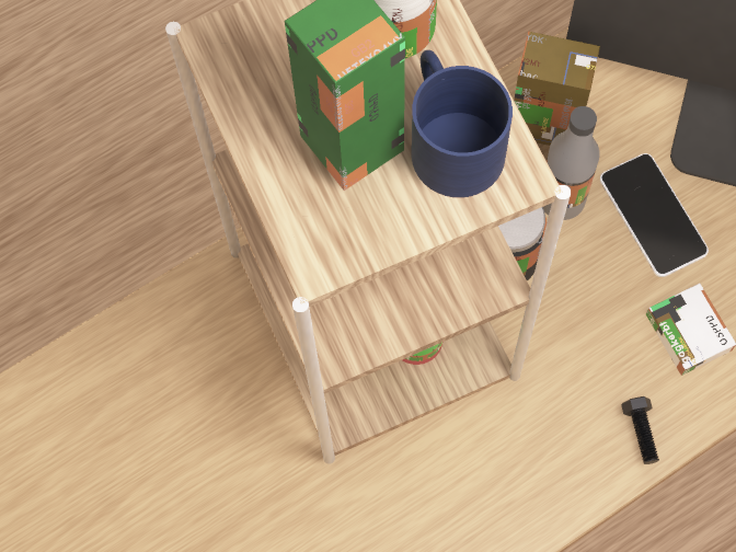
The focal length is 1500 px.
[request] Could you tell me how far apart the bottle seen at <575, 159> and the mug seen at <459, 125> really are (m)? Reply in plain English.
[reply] Roughly 0.46 m in a straight line.
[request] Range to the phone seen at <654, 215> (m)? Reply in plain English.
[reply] Close to 1.88 m.
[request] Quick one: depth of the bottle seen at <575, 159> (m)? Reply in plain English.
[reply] Approximately 1.74 m.
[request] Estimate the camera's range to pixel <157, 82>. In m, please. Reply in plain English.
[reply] About 2.95 m.
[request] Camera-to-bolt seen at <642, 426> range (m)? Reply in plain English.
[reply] Roughly 1.77 m.
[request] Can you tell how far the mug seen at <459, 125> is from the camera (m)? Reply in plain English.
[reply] 1.31 m, roughly.
